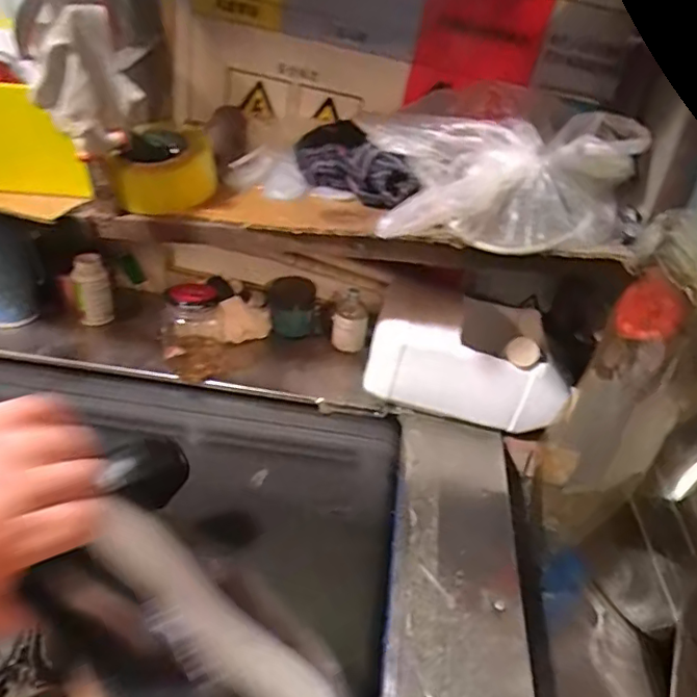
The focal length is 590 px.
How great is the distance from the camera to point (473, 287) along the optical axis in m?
0.956

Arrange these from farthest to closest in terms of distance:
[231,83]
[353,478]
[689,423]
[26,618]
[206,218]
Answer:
[231,83], [353,478], [206,218], [689,423], [26,618]

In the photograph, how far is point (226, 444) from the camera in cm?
76.0

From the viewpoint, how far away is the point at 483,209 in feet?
1.953

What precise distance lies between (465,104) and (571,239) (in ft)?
0.686

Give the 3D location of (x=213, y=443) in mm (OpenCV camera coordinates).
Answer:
(-174, 123, 759)

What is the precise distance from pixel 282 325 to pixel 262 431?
228 millimetres

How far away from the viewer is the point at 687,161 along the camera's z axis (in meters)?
0.556

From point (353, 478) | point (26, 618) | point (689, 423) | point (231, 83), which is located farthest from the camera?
point (231, 83)

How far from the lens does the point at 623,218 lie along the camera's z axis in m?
0.680

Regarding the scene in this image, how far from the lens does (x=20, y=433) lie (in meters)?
0.297

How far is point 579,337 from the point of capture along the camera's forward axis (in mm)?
901

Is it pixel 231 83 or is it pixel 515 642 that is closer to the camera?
pixel 515 642

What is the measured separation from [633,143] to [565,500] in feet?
1.447

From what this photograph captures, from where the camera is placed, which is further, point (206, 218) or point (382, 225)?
point (206, 218)

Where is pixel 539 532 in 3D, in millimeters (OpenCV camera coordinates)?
(236, 227, 725)

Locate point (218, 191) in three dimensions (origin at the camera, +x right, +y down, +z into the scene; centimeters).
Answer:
(-16.7, -20.1, 75.4)

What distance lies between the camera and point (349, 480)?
2.389 feet

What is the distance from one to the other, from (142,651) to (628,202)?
0.687 metres

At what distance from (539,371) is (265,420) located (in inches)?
14.28

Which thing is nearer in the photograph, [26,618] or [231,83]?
[26,618]

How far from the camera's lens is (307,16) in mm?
765

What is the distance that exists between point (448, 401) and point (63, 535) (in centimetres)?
57.1
